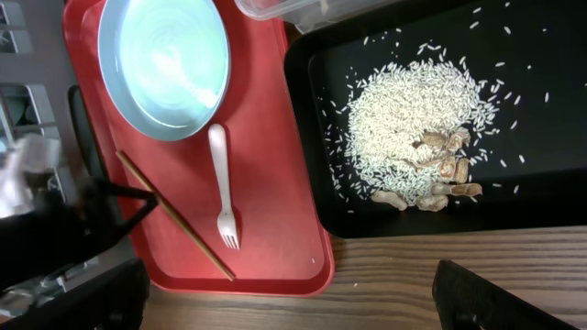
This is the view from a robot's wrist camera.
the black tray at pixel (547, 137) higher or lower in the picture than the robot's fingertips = higher
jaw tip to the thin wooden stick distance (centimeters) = 39.4
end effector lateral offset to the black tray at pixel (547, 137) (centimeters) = 20.3 to the right
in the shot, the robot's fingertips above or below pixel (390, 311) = above
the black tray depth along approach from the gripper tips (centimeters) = 15.2
